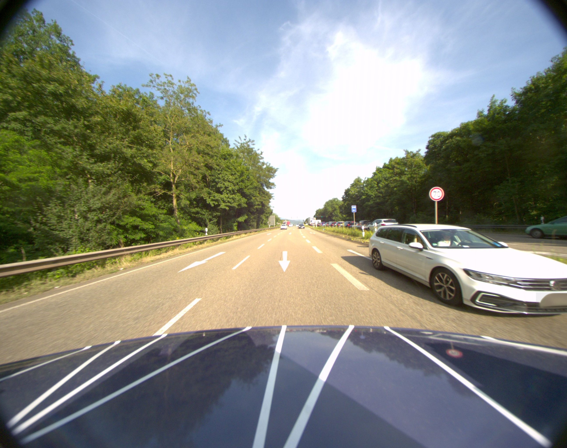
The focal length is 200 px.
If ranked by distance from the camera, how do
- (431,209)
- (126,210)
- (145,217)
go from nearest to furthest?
(126,210) < (145,217) < (431,209)

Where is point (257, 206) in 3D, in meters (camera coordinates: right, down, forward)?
(-5.05, -3.74, 37.56)

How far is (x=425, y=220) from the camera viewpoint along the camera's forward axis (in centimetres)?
3264

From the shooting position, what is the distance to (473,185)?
23127 mm

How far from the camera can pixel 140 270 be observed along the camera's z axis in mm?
7819

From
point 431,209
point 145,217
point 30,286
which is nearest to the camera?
point 30,286

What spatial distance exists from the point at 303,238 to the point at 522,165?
858 inches

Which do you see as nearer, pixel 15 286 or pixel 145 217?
pixel 15 286

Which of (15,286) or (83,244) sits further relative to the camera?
(83,244)

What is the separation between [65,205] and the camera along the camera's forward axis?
8.19 metres

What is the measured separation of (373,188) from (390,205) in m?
12.2

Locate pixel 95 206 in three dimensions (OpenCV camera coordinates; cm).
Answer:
(-835, -86, 878)

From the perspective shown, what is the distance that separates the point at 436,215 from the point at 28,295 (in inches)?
1753

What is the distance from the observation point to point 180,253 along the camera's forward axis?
39.1 ft

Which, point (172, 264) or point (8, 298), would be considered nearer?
point (8, 298)

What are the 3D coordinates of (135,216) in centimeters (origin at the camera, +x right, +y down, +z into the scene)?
(-1589, -105, 2116)

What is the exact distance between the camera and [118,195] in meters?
9.01

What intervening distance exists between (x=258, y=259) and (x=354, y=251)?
5.52 metres

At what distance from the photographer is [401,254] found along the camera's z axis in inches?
196

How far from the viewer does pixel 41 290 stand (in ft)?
17.6

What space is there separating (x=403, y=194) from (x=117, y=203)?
4254 cm

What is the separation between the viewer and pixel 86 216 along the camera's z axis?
8.84 m

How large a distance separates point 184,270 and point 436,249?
8.06m
